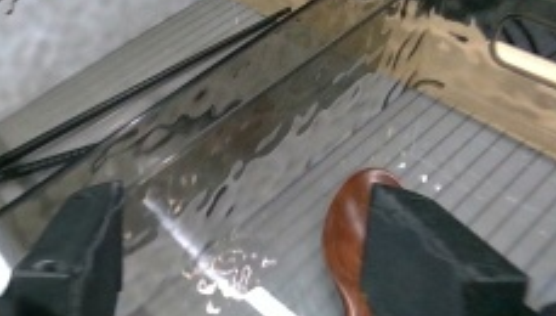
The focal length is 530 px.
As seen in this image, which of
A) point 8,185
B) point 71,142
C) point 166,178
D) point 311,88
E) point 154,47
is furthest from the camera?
point 154,47

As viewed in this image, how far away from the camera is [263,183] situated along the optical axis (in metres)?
0.268

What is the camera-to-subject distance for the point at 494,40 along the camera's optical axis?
11.69 inches

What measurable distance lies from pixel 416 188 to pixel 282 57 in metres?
0.095

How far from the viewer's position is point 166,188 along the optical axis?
0.215 meters

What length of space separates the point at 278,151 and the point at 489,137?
120mm

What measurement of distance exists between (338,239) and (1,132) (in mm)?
230

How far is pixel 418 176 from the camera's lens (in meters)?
0.290

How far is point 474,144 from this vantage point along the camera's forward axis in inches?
11.88

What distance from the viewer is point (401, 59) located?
309 millimetres

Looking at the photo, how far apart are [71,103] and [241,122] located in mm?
169

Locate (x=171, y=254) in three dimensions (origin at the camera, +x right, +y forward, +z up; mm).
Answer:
(-50, 243, -45)

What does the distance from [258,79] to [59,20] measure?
15.8 cm

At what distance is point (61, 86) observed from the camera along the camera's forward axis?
353 mm

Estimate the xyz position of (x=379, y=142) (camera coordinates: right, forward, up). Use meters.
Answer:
(0.055, 0.307, 0.008)

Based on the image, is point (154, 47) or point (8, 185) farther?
point (154, 47)

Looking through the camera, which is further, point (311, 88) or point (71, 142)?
point (71, 142)

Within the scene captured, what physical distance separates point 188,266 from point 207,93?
85mm

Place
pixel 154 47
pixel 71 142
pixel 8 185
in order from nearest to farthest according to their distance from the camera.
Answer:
pixel 8 185 → pixel 71 142 → pixel 154 47

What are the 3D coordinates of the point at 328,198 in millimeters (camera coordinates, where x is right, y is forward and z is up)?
(25, 281, -21)

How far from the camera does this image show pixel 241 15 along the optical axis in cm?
39.9

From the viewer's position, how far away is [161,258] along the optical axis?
0.239 m
